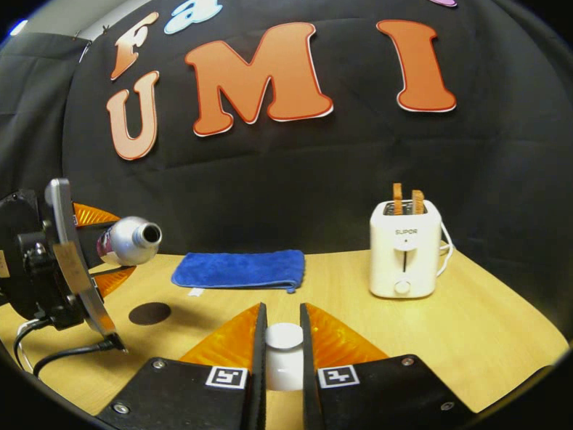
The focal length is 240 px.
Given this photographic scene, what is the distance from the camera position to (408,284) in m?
0.33

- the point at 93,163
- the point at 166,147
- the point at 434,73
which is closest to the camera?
the point at 434,73

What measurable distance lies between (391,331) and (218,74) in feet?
2.38

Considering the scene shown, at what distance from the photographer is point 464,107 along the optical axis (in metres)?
0.37

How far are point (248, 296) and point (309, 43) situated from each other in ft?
2.20

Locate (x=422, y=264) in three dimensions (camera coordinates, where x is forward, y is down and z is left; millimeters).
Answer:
(319, 93, -217)

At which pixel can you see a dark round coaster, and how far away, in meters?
(150, 312), 0.384 meters

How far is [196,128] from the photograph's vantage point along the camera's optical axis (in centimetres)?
55.3

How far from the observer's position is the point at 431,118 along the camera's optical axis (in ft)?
1.37

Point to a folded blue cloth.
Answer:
(240,269)

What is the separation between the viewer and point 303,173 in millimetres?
545

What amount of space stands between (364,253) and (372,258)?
0.21 meters

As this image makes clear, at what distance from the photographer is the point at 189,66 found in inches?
19.32

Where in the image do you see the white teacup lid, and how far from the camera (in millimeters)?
[283, 349], 103 millimeters

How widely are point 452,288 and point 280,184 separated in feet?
1.54

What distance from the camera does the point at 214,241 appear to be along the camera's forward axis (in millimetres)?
671

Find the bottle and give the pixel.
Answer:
(137, 237)

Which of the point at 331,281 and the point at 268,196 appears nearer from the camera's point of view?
the point at 331,281

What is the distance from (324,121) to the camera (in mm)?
485

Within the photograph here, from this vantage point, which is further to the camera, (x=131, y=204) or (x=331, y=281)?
(x=131, y=204)

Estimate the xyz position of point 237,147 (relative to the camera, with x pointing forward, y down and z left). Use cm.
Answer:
(55.2, -19.3, 12.4)

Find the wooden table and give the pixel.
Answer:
[468, 343]

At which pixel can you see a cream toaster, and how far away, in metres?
(405, 248), 0.319 metres
